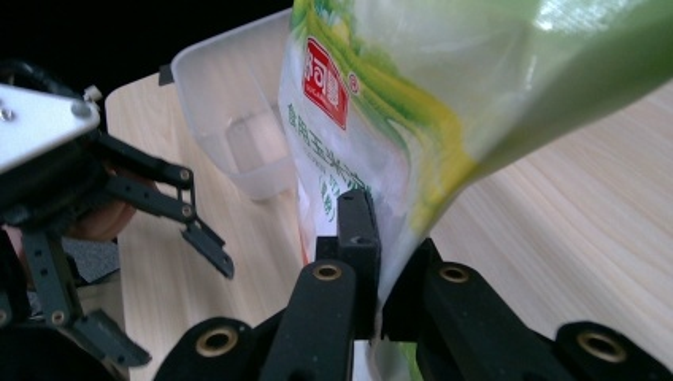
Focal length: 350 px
Check whether the surface at (229, 67) lies at a greater depth than the green bag located at (413, 119). Answer: yes
Which of the surface at (248, 259) or the surface at (26, 259) is the shorter distance from the camera? Answer: The surface at (26, 259) is closer to the camera.
